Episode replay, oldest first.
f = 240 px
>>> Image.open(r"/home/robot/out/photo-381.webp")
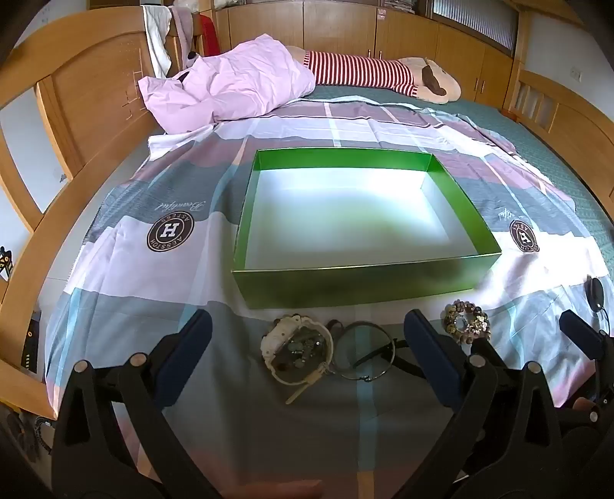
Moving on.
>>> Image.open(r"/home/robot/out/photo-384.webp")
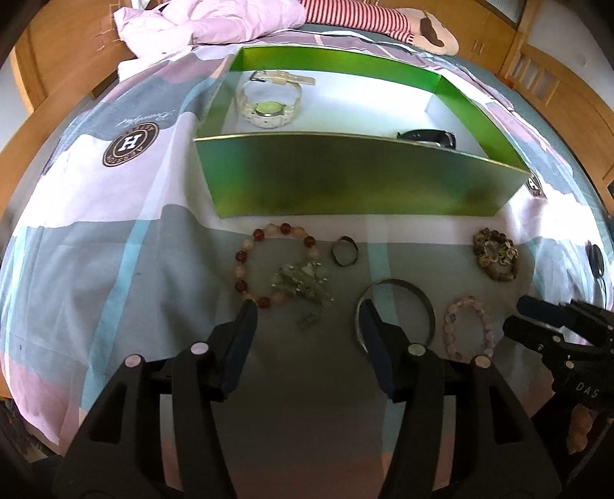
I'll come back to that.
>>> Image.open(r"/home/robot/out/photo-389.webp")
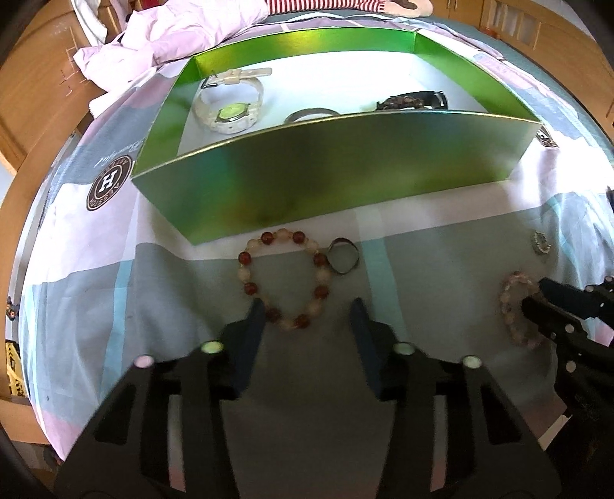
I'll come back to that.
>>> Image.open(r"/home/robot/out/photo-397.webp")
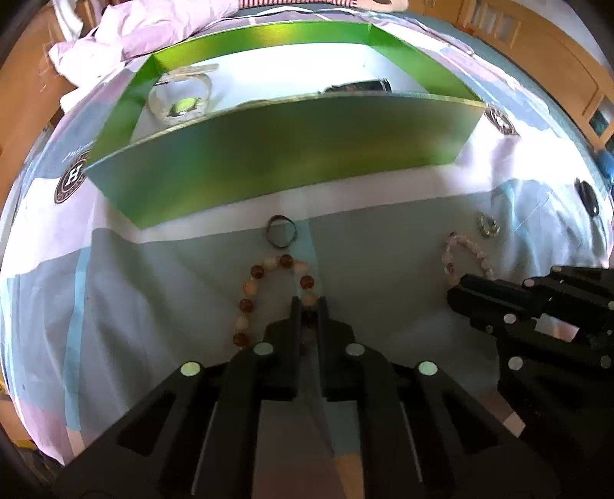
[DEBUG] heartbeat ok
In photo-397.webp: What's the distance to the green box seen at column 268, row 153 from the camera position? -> ~4.8 in
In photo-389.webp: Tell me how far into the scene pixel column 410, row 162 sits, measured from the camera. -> ~4.6 in
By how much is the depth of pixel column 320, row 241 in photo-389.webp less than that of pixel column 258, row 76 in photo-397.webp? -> 3.5 in
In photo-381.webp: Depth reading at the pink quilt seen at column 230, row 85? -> ~20.6 in
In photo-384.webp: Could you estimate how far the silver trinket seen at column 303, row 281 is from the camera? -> ~5.6 in
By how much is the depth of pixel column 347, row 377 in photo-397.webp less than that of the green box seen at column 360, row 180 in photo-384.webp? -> 2.8 in
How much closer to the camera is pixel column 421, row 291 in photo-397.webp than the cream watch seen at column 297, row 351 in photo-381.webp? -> 2.7 in
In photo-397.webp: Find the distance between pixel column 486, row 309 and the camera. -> ~3.6 in
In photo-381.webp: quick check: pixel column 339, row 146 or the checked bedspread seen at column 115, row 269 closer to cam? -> the checked bedspread seen at column 115, row 269
